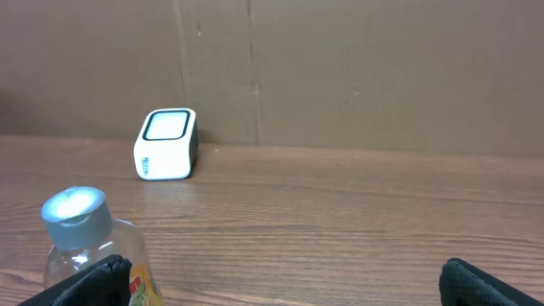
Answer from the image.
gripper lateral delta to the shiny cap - 12.2 cm left
